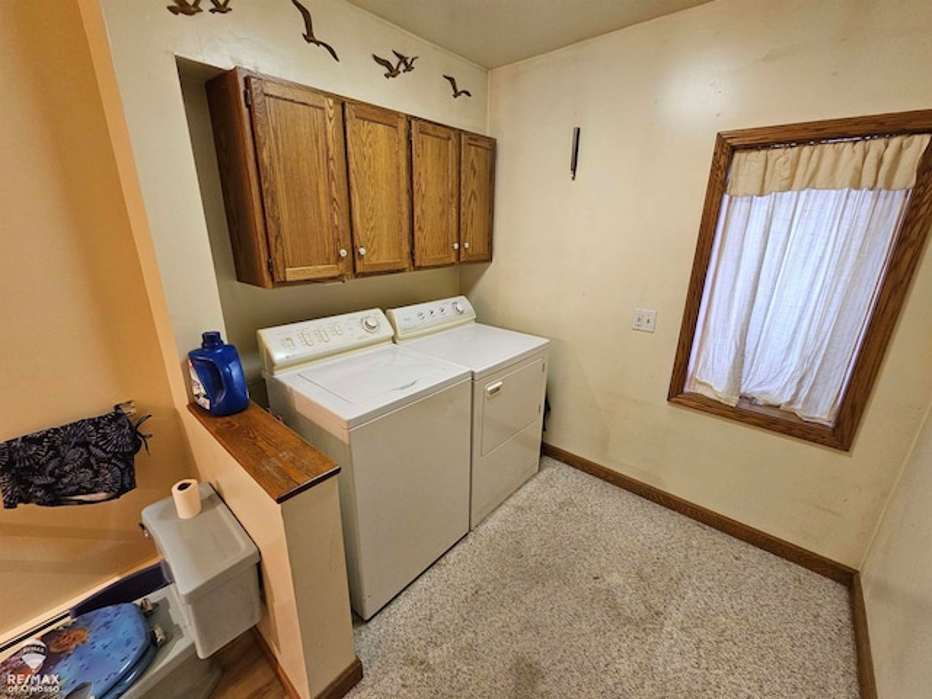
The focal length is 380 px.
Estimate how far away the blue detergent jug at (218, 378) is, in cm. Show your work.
Edges: (207, 331), (225, 416)
True size ≈ 30.2 cm
Apparent size = √((225 − 207)² + (416 − 331)²) = 87 px
Distance = focal length × true size ÷ apparent size = 380 × 30.2 ÷ 87 = 131.9 cm
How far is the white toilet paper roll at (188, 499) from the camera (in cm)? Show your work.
Edges: (186, 478), (186, 519)
True size ≈ 13.8 cm
Apparent size = 519 − 478 = 41 px
Distance = focal length × true size ÷ apparent size = 380 × 13.8 ÷ 41 = 127.9 cm
